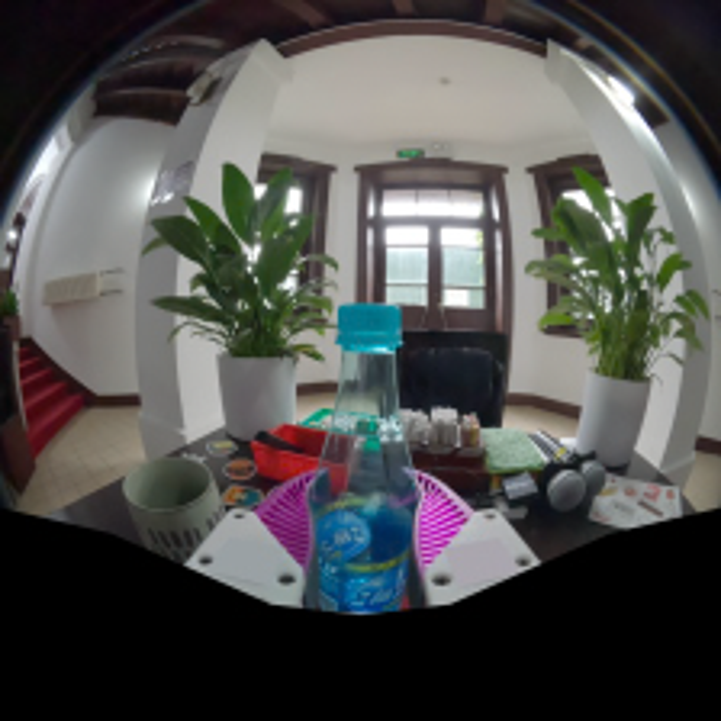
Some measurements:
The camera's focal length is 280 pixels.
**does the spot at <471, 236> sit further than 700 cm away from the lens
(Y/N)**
N

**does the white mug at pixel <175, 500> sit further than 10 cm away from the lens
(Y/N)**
Y

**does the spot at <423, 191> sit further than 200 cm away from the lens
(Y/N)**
Y

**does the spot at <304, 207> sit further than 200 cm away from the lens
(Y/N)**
Y

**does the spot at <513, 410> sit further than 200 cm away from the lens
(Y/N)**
Y

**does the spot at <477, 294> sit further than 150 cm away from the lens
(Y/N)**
Y

